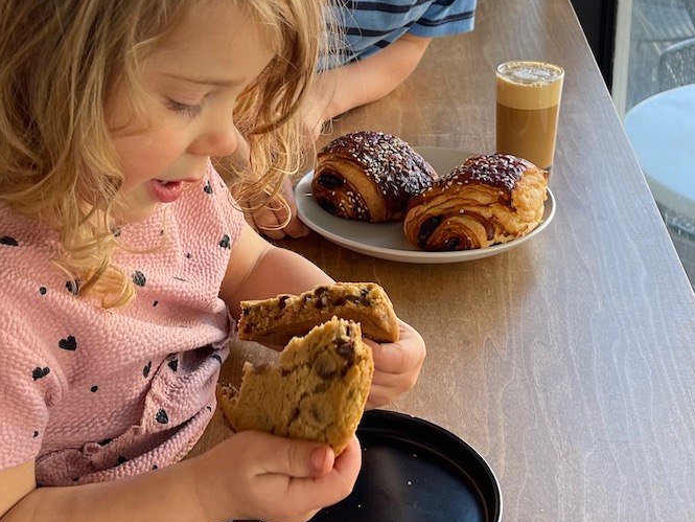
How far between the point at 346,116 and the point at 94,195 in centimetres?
83

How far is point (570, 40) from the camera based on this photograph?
1.96 metres

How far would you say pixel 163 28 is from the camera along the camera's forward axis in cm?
74

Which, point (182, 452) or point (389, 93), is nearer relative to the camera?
point (182, 452)

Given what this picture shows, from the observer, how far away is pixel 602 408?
964 mm

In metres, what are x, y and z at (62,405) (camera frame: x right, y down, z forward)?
(-0.22, 0.11, 0.87)

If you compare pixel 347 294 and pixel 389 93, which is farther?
pixel 389 93

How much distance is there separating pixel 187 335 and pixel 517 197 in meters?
0.40

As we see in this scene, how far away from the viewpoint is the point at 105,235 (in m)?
0.81

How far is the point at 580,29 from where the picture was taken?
203 centimetres

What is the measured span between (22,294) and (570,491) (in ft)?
1.41

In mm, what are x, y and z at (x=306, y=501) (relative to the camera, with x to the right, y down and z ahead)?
(-28, 159, 771)

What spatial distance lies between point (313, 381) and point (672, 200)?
1155 mm

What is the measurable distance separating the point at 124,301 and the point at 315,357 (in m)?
0.17

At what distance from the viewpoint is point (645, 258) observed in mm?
1199

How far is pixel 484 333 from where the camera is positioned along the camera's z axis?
108 cm

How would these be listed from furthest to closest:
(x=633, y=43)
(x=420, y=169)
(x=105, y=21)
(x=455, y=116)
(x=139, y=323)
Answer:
(x=633, y=43)
(x=455, y=116)
(x=420, y=169)
(x=139, y=323)
(x=105, y=21)

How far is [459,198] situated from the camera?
3.88 ft

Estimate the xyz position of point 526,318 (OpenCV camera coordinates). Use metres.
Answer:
(0.17, 0.05, 1.10)

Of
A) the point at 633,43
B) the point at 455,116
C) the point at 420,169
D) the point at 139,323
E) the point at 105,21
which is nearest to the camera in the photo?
the point at 105,21

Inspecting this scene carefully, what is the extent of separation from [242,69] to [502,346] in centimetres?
41

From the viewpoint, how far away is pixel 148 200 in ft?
2.82

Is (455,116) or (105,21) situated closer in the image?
(105,21)
